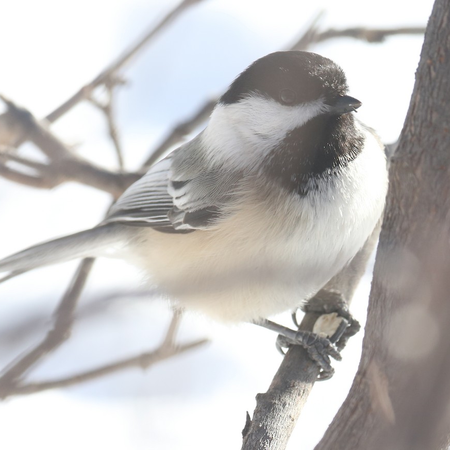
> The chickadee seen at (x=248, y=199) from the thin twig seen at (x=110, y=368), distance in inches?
2.4
